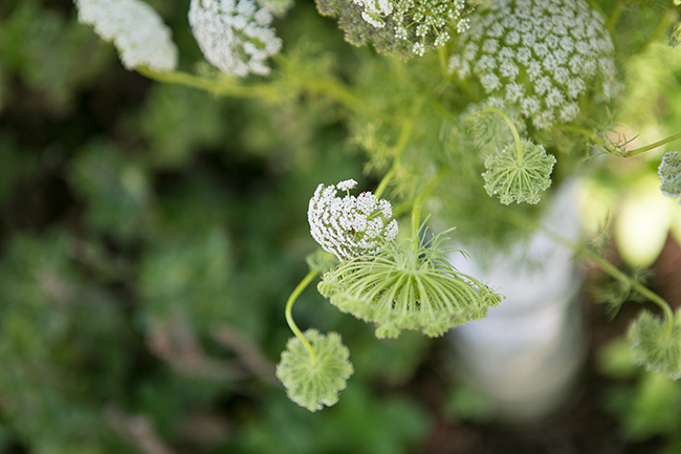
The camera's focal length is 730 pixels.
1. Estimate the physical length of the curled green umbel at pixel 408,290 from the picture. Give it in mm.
I make the curled green umbel at pixel 408,290 about 68 mm.
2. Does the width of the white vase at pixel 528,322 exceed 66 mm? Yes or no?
yes
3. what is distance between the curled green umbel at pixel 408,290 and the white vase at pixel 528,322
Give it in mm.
~339 mm
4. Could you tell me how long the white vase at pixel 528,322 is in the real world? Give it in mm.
I'd put the white vase at pixel 528,322 at 200 mm.
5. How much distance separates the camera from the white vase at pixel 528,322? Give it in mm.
Looks like 582 mm.
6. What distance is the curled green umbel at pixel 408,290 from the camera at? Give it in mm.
It's about 272 mm away.
